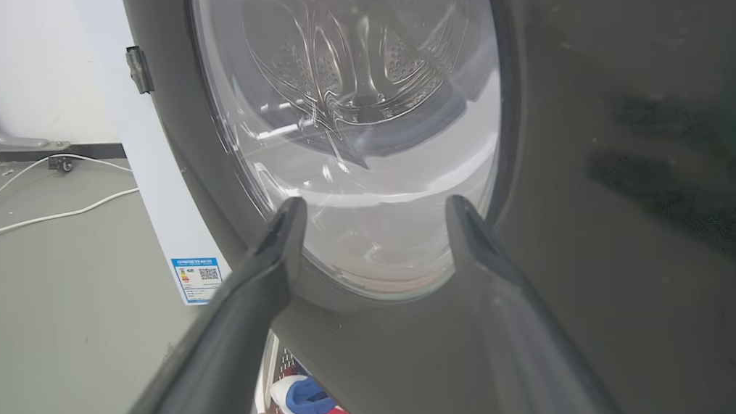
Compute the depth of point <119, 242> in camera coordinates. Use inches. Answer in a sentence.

Seen from the camera, point <119, 242> lies at a depth of 31.4 inches.

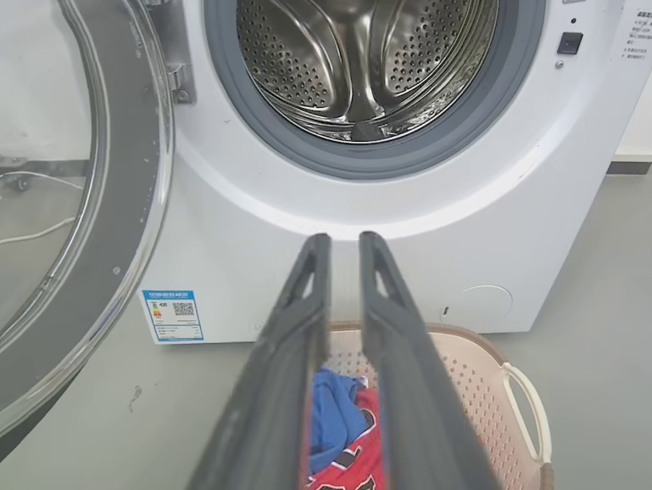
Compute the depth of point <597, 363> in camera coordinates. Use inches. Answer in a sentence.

Seen from the camera, point <597, 363> lies at a depth of 26.3 inches.

